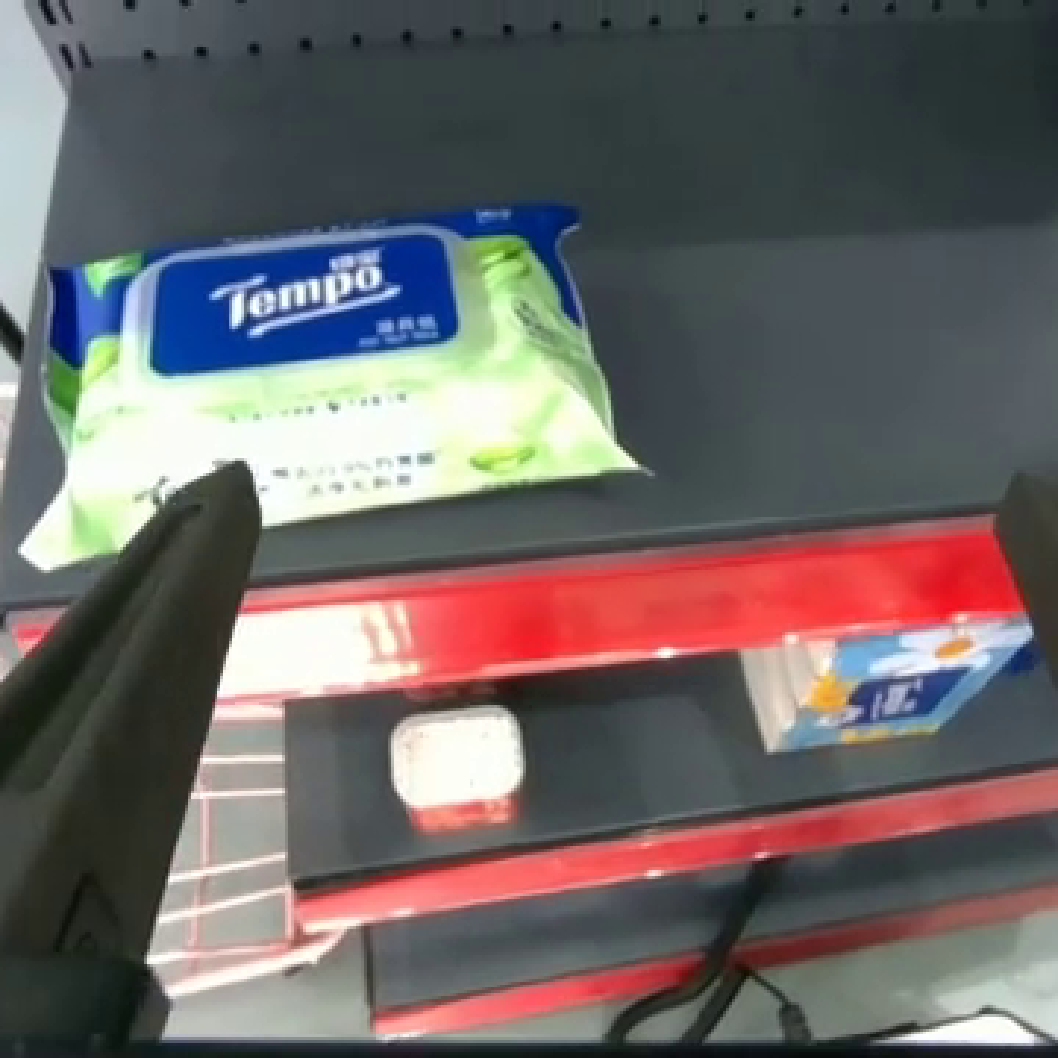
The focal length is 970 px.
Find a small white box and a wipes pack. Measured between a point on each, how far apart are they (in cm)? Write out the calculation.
Small white box: at (454, 756), depth ≈ 65.3 cm
Wipes pack: at (330, 371), depth ≈ 29.8 cm
Gap in the image plane ≈ 19.6 cm
Depth gap = 65.3 - 29.8 = 35.5 cm
Total distance = sqrt(gap in the image plane^2 + depth gap^2) = sqrt(19.6^2 + 35.5^2) = 40.6 cm
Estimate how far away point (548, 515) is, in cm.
34.1
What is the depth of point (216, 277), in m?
0.323
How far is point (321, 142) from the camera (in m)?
0.448
